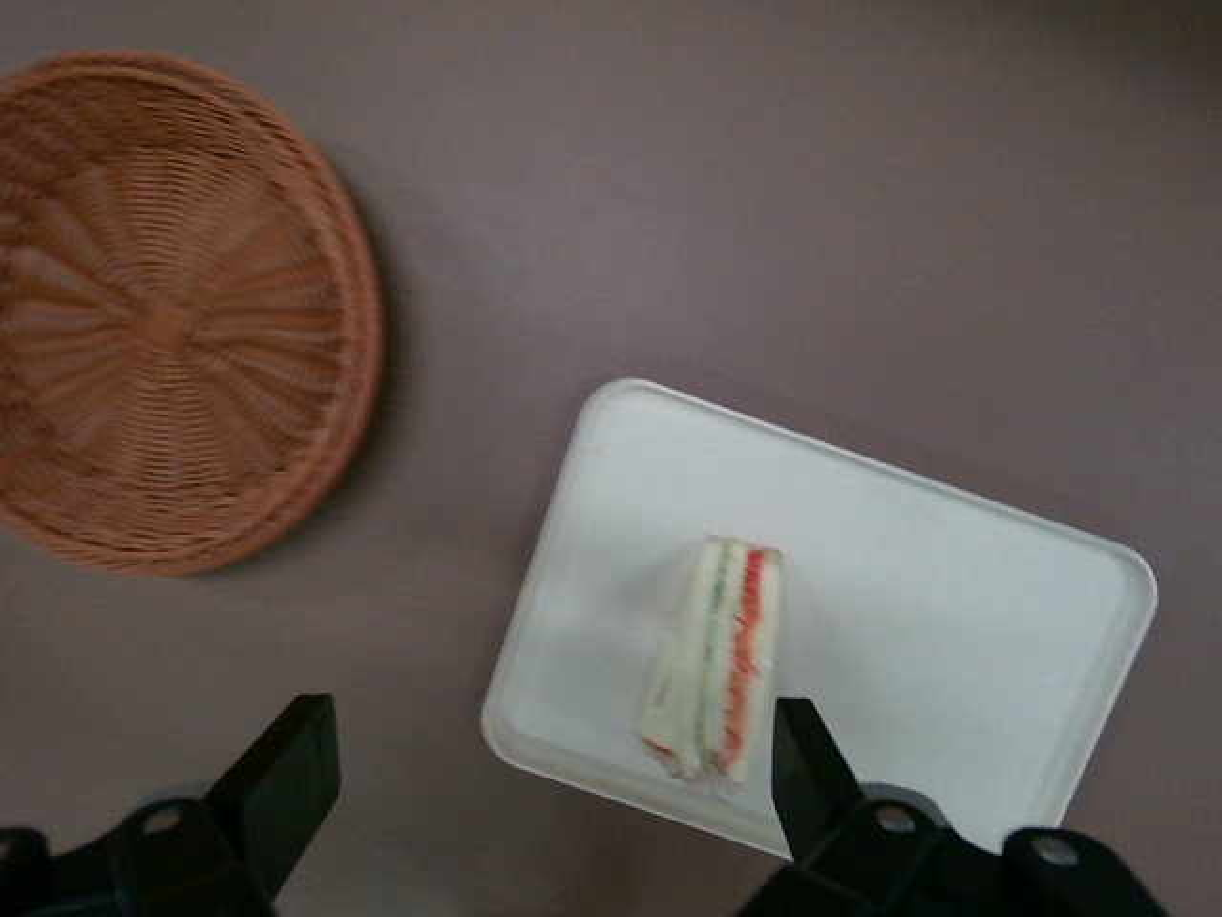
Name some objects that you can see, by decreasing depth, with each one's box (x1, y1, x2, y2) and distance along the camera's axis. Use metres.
1. white tray: [483, 380, 1157, 856]; 0.469 m
2. brown wicker basket: [0, 53, 382, 575]; 0.458 m
3. wrapped sandwich: [640, 537, 781, 785]; 0.440 m

